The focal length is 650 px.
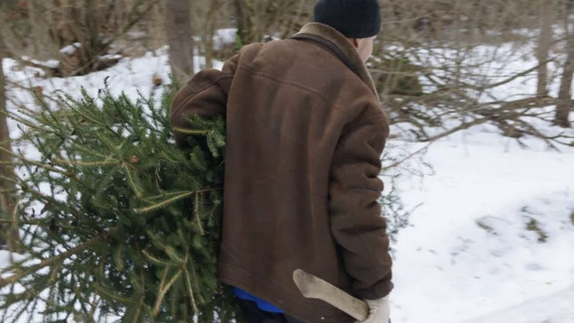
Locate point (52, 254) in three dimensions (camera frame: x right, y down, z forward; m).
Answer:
(-0.87, 0.35, 2.37)

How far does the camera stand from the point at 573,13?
8.27m

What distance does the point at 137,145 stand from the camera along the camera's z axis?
7.71 ft

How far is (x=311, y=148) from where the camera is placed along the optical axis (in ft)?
6.85

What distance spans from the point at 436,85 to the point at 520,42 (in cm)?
114

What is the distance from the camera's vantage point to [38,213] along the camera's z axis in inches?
97.3

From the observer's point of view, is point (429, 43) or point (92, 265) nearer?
point (92, 265)

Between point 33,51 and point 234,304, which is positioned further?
point 33,51

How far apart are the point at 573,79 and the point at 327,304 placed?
7.02m

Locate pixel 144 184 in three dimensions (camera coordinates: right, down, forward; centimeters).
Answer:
(-50, 8, 225)

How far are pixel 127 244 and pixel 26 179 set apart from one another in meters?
0.46

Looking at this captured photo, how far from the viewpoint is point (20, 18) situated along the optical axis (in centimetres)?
791

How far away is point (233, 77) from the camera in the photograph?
2283mm

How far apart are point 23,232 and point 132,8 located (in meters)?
7.15

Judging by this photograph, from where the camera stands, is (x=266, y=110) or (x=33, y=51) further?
(x=33, y=51)

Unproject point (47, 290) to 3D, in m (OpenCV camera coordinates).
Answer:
(-1.02, 0.55, 2.70)

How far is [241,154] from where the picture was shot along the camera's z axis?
223 centimetres

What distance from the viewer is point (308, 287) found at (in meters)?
2.10

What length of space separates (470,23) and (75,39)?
5.15 metres

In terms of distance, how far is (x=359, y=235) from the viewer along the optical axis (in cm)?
208

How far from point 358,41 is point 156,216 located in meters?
0.96
